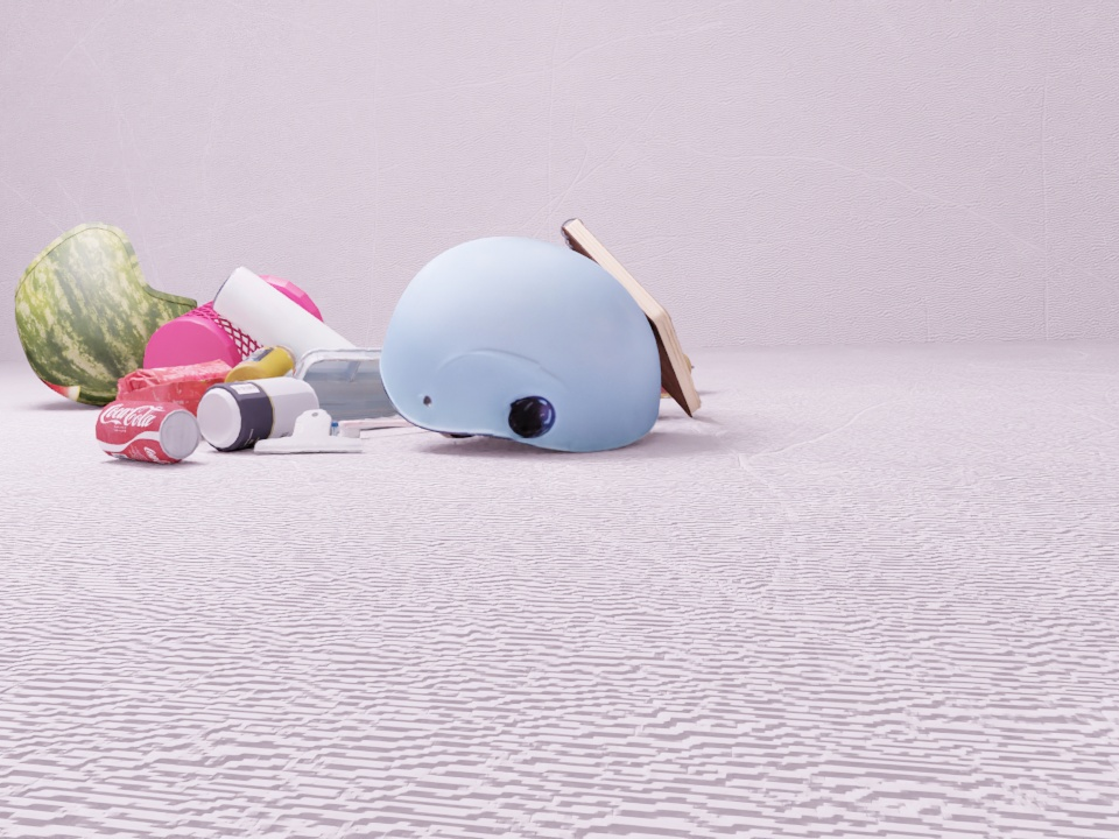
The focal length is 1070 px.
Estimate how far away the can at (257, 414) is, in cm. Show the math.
Opposite edges: (196, 418), (319, 405)
Actual size: about 12.0 cm
Apparent size = sqrt((319 - 196)^2 + (418 - 405)^2) = 124 px
Distance from the camera = focal length * actual size / apparent size = 1070 * 12.0 / 124 = 103.5 cm
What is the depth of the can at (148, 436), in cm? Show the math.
Opposite edges: (94, 430), (201, 437)
Actual size: about 9.5 cm
Apparent size = sqrt((201 - 94)^2 + (437 - 430)^2) = 107 px
Distance from the camera = focal length * actual size / apparent size = 1070 * 9.5 / 107 = 95.0 cm
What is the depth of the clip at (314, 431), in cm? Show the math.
Opposite edges: (253, 447), (362, 446)
Actual size: about 10.0 cm
Apparent size = sqrt((362 - 253)^2 + (447 - 446)^2) = 109 px
Distance from the camera = focal length * actual size / apparent size = 1070 * 10.0 / 109 = 98.2 cm
